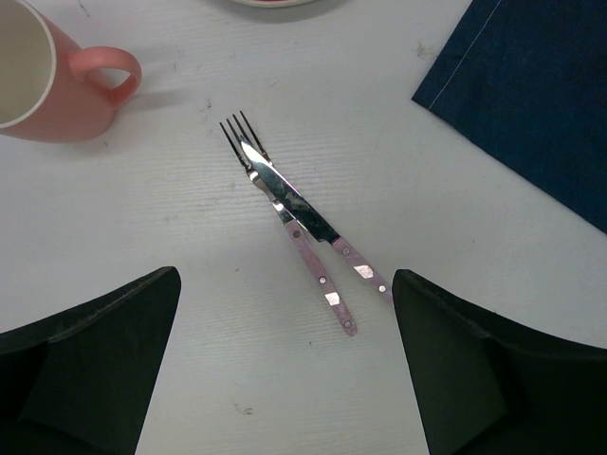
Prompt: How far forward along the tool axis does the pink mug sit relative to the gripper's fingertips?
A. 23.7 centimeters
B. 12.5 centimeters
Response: B. 12.5 centimeters

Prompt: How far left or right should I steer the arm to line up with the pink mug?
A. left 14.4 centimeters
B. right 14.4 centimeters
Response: A. left 14.4 centimeters

